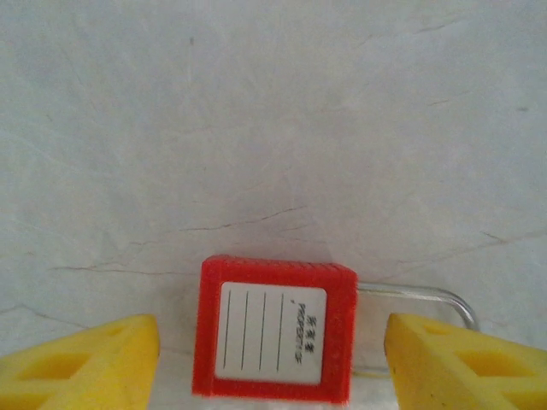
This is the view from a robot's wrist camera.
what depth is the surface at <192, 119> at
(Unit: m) 0.117
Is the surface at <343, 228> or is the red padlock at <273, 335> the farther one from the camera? surface at <343, 228>
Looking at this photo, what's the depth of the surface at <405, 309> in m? 0.115
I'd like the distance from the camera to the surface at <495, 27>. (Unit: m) 0.122
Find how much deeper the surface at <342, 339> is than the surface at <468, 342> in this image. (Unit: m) 0.022
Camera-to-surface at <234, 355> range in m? 0.094
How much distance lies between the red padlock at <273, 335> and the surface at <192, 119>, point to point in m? 0.076
